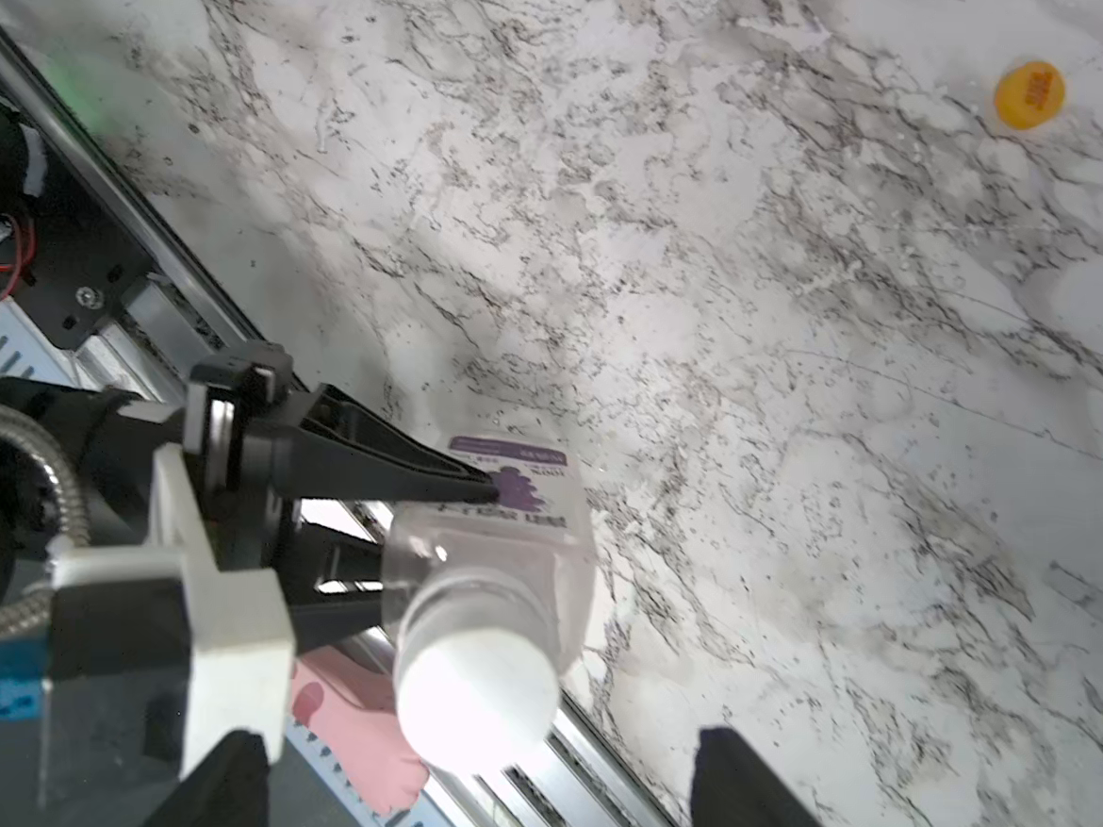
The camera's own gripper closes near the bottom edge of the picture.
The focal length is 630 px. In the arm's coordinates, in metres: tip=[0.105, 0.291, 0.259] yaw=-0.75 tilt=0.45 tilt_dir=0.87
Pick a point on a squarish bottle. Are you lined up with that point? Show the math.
Squarish bottle: pixel (466, 577)
Where the gripper would land: (498, 648)
Offset right in the picture ≈ -0.008 m
Offset up in the picture ≈ 0.012 m
Picture right, in the arm's axes = (cos(yaw), sin(yaw)) = (cos(-0.75), sin(-0.75)) = (0.732, -0.682)
Picture up, in the arm's axes = (-sin(yaw), cos(yaw)) = (0.682, 0.732)
Move = offset right × picture right + offset up × picture up = -0.008 × (0.732, -0.682) + 0.012 × (0.682, 0.732) = (0.002, 0.014) m
Goal = tip + move = (0.105, 0.291) + (0.002, 0.014) = (0.107, 0.305) m
Distance to move = √(0.002² + 0.014²) = 0.014 m
Lined up (within 0.02 m)? 0.014 < 0.02, so yes
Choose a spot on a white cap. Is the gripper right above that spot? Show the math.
White cap: pixel (478, 691)
Where the gripper would land: (498, 648)
Offset right in the picture ≈ -0.005 m
Offset up in the picture ≈ -0.010 m
Picture right, in the arm's axes = (cos(yaw), sin(yaw)) = (cos(-0.75), sin(-0.75)) = (0.732, -0.682)
Picture up, in the arm's axes = (-sin(yaw), cos(yaw)) = (0.682, 0.732)
Move = offset right × picture right + offset up × picture up = -0.005 × (0.732, -0.682) + (-0.010) × (0.682, 0.732) = (-0.010, -0.004) m
Goal = tip + move = (0.105, 0.291) + (-0.010, -0.004) = (0.095, 0.287) m
Distance to move = √((-0.010)² + (-0.004)²) = 0.011 m
Lined up (within 0.02 m)? 0.011 < 0.02, so yes
